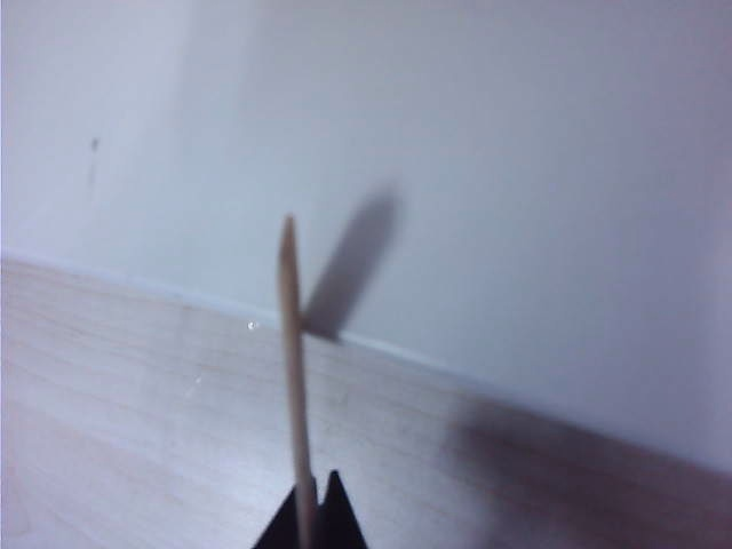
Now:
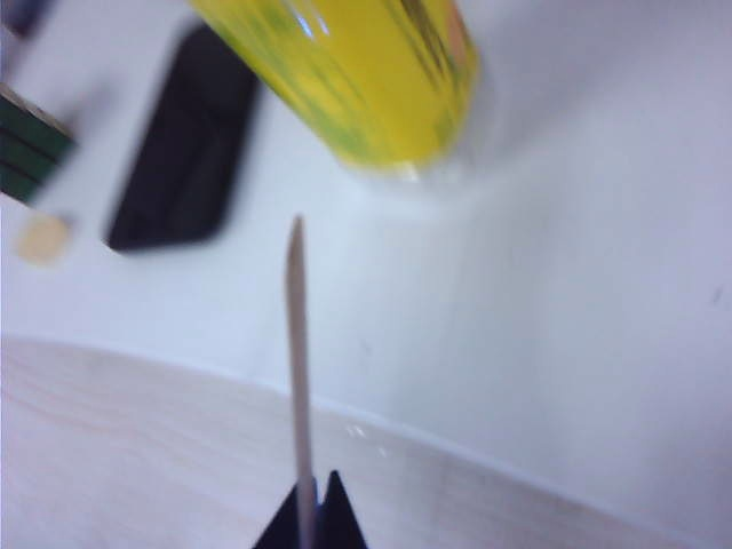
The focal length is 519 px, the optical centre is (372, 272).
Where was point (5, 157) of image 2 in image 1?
out of view
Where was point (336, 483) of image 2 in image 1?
on the gripper
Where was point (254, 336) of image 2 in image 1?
out of view
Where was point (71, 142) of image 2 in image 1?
out of view
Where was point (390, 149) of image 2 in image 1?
out of view
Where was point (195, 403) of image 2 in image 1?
[18, 299]
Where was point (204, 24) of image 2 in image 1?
out of view
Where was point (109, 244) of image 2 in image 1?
out of view
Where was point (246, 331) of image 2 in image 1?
out of view
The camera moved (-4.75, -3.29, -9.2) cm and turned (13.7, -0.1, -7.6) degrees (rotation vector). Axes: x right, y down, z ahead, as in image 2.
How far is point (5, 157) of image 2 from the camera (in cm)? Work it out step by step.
In image 1: out of view, so can't triangulate
Depth ≈ 35.2 cm
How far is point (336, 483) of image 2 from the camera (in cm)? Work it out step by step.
In image 1: it moves with the camera, so can't triangulate
Depth ≈ 8.8 cm
